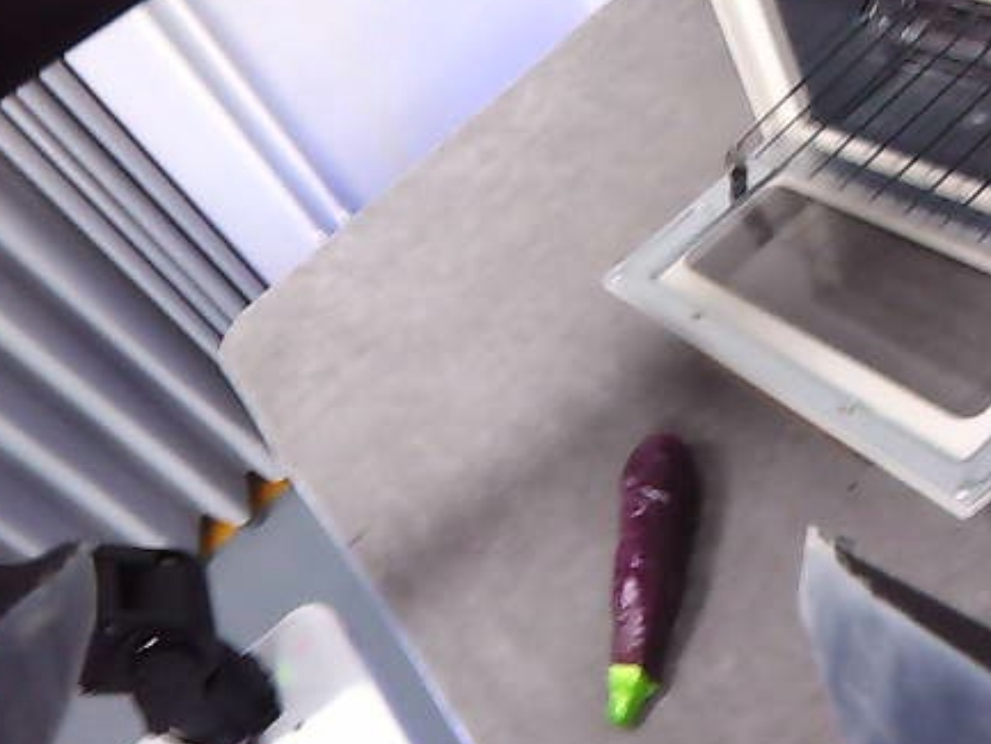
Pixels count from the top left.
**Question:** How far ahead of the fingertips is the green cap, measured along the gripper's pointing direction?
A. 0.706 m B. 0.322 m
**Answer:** B

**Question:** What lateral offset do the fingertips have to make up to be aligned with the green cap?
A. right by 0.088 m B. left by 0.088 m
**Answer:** A

